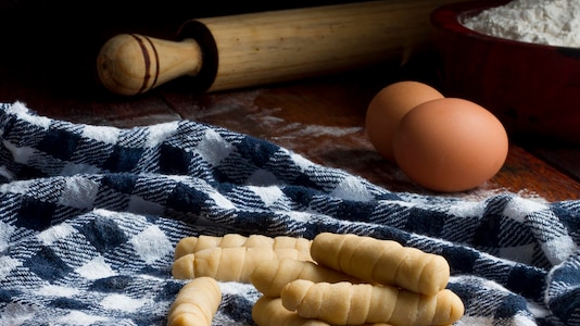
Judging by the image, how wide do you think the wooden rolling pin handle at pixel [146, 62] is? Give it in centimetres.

3.3 cm

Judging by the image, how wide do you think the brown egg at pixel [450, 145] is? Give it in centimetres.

4.9 cm

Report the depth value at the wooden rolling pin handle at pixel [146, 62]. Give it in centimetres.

93.8 cm

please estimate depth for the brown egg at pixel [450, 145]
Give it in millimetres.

795 mm

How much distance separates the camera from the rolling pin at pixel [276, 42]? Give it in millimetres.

992 mm

